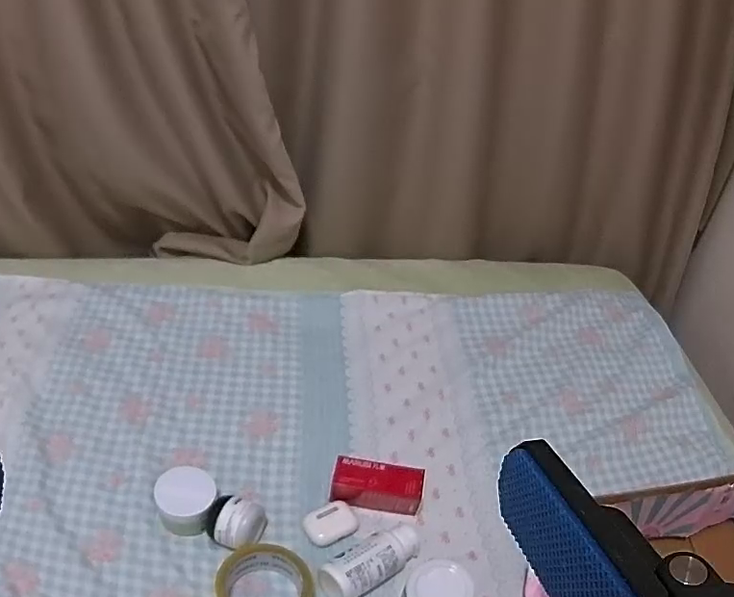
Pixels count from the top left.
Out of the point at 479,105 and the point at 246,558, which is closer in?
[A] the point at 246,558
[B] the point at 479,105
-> A
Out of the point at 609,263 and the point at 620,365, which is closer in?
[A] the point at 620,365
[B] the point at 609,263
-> A
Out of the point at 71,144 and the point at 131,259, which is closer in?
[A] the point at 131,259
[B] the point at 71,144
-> B
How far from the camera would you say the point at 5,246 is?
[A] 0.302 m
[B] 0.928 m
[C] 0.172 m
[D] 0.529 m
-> B
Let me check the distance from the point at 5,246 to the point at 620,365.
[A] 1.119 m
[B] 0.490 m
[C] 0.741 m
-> A
